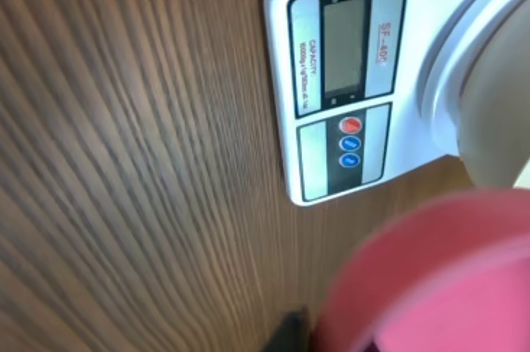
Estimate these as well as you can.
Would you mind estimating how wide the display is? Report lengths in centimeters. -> My estimate is 1.8 centimetres.
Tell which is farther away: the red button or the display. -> The red button is farther.
